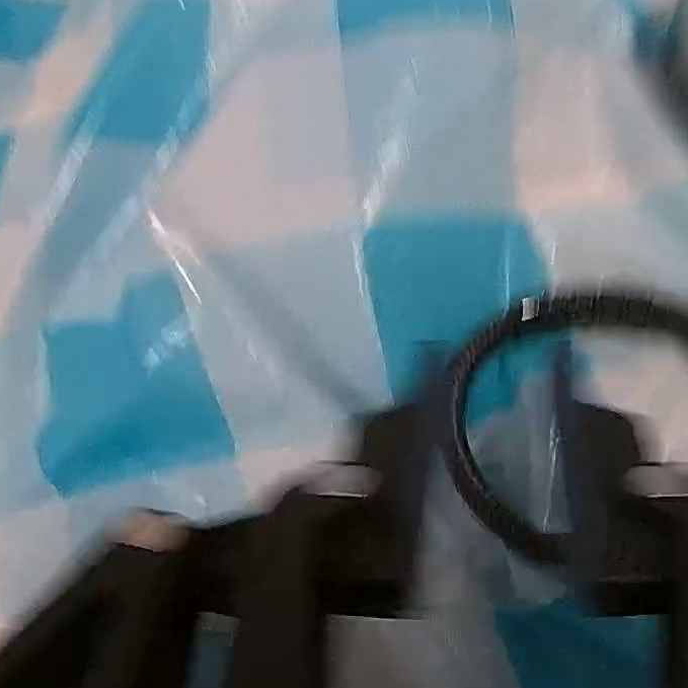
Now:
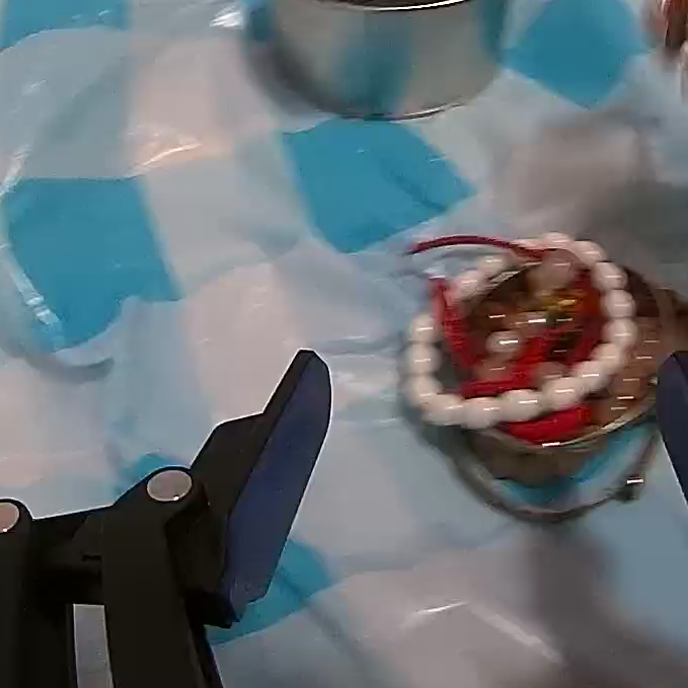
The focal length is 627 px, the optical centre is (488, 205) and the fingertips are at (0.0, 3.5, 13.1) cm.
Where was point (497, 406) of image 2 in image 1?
out of view
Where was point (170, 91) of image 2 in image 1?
[560, 109]
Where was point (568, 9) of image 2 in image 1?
out of view
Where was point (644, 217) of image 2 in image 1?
out of view
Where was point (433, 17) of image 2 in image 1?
out of view
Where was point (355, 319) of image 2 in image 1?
out of view
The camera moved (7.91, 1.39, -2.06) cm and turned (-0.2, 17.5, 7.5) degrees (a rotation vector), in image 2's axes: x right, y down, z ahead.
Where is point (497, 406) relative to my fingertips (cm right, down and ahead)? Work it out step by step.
In image 1: out of view, so can't triangulate
Depth ≈ 14.4 cm
Right of the camera ≈ 0.2 cm
Down from the camera ≈ 4.8 cm
From the fingertips = (right, down, depth) − fingertips = (0.2, 4.8, 14.4) − (0.0, 3.5, 13.1) = (0.2, 1.3, 1.3) cm
Between the fingers? maybe
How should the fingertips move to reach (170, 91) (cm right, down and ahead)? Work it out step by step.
In image 1: (560, 109)
Lens distortion: too large to triangulate
Depth ≈ 21.0 cm
Right of the camera ≈ -11.9 cm
Down from the camera ≈ -4.3 cm
From the fingertips = (right, down, depth) − fingertips = (-11.9, -4.3, 21.0) − (0.0, 3.5, 13.1) = (-11.9, -7.8, 7.9) cm
Between the fingers? no
